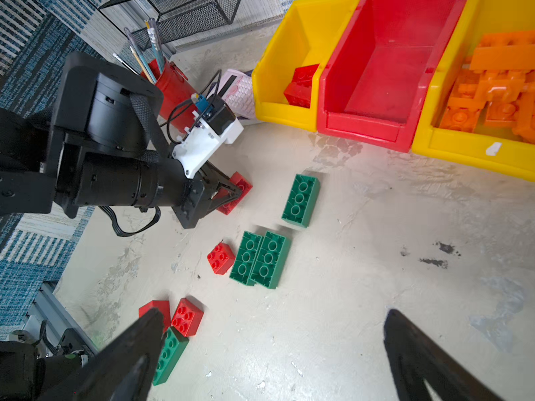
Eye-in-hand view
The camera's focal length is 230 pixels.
1. Which side of the fingers is the yellow bin at column 309, row 32 on, and how far over in inches? No need to be exact.
right by 3
2. Relative to where the hand is now, is the green brick at column 302, row 196 left or right?
right
3. How much left-right adjustment before the fingers are lined up with the red bin at column 383, row 63 in inches? No need to be exact.
right by 7
4. How far ahead of the fingertips is the yellow bin at column 309, row 32, measured along the gripper's pointing direction in inches? No need to be exact. Number only.
16
5. How far is it, along the gripper's heading, from the fingertips to the green brick at column 302, row 196 in inches? No need to be exact. Number only.
8
6. Is it an upward or downward move in the gripper's image to point at the red bin at column 383, row 63?
up
7. What's the vertical misalignment between the gripper heading and the yellow bin at column 309, row 32, seen in the wrist cam in inches? No need to be exact.
up by 6
